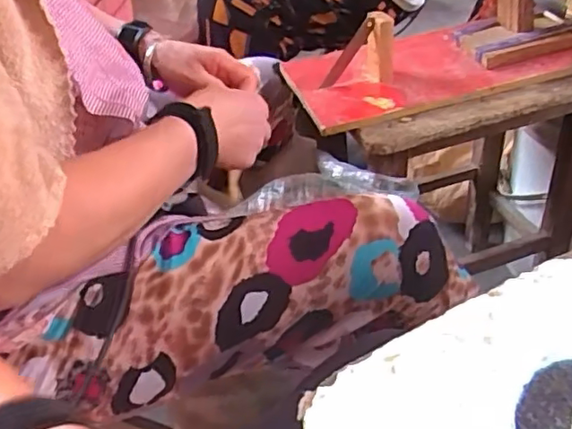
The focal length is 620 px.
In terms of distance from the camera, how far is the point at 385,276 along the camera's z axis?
1.785 feet

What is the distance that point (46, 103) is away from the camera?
0.463m

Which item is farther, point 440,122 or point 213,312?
point 440,122

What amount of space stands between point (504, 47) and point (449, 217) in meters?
0.470

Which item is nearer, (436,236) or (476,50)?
(436,236)

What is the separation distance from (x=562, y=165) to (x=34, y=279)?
68.9 cm

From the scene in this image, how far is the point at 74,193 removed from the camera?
0.415 m

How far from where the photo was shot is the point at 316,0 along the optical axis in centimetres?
114.3

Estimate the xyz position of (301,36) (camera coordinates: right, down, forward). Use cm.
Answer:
(3.0, -33.8, 115.9)

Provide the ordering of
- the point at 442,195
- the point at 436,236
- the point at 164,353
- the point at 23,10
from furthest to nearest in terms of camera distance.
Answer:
the point at 442,195 → the point at 436,236 → the point at 164,353 → the point at 23,10

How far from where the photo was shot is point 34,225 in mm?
362

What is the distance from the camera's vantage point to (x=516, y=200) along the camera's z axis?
96.9cm

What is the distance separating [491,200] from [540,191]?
13.4 cm

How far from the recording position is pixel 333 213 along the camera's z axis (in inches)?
22.11

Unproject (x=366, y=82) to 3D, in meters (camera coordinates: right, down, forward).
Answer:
(0.096, -0.159, 0.731)

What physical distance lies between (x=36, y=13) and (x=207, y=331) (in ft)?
0.915

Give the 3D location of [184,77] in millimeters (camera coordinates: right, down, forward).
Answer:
(-108, -146, 657)

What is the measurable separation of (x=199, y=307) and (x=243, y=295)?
37 mm

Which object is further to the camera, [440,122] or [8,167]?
[440,122]

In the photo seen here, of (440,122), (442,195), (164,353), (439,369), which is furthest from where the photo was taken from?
(442,195)

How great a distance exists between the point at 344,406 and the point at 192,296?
0.217m

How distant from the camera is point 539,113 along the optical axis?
69.3 centimetres

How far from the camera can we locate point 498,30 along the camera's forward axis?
765mm
